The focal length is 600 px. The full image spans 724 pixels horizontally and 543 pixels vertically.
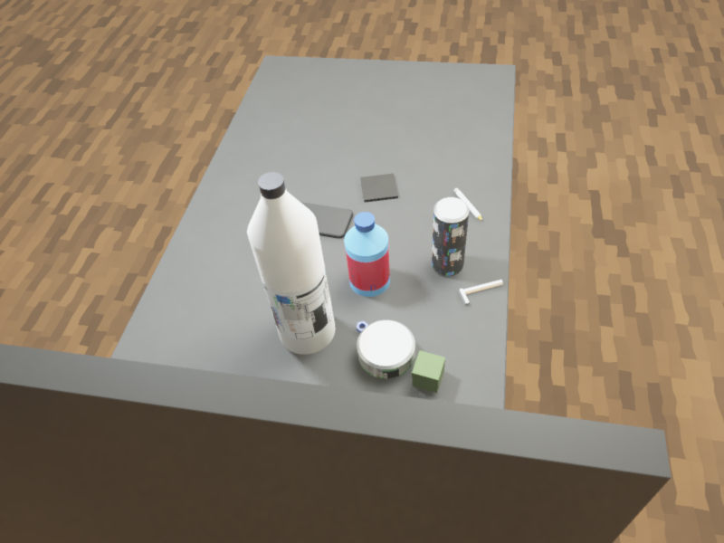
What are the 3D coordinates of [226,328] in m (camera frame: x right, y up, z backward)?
(-0.215, -0.090, -0.947)

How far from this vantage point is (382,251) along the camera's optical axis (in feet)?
2.944

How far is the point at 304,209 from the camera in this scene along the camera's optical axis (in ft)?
2.433

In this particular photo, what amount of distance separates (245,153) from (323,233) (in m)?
0.297

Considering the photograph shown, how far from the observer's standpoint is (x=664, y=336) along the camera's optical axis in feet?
5.841

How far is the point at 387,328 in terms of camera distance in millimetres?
884

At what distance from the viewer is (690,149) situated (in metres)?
2.297

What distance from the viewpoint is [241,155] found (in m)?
1.221

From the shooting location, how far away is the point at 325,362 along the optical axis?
895mm

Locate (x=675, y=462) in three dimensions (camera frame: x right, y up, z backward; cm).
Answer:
(81.0, -49.2, -154.1)

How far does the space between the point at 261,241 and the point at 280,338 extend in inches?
9.21

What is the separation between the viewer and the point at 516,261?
1.999 meters

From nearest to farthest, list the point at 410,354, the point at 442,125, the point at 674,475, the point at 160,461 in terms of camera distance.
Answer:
the point at 160,461 < the point at 410,354 < the point at 442,125 < the point at 674,475

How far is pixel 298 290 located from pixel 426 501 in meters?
0.506

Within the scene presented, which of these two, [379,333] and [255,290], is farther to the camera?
[255,290]

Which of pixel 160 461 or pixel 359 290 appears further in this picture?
pixel 359 290

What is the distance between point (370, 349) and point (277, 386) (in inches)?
23.54
